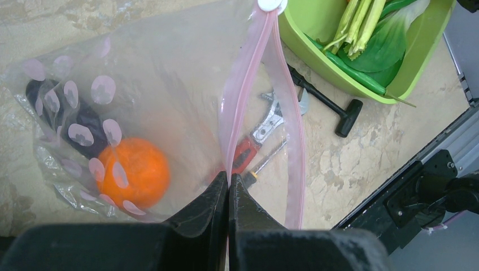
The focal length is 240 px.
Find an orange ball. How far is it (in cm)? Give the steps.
Pixel: (135, 183)
Edge pixels: (105, 170), (169, 175)
Span in the image = √((169 − 105)² + (175 − 170)²) = 64 px
Actual span ≈ 6.6 cm
Distance from the camera = focal length × actual span / span in the image = 240 × 6.6 / 64 = 24.8 cm
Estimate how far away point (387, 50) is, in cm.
40.4
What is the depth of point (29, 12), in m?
0.31
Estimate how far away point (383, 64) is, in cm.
40.1
